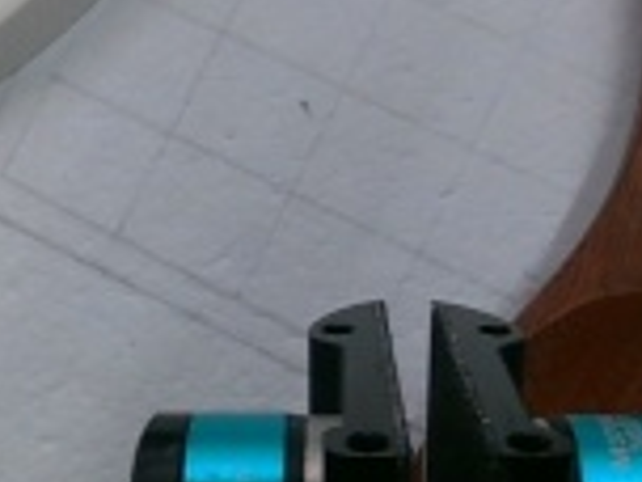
### how far away is point (103, 441) from the camera in this shot
[meters]
approximately 0.149m

### Along the viewing direction, how far away is point (238, 378)? [meters]
approximately 0.149m

### What is the direct line distance between point (483, 196) and point (247, 57)? [meters]
approximately 0.046m

### Of point (276, 124) and point (454, 331), which is a longer way from the camera?
point (276, 124)

### Need depth of point (289, 158) from the camera. [meters]
approximately 0.155m

### What's the range from the camera to point (247, 57)? [meters]
approximately 0.159m

### Tell me the distance between the camera and point (483, 196). [meters]
approximately 0.151m

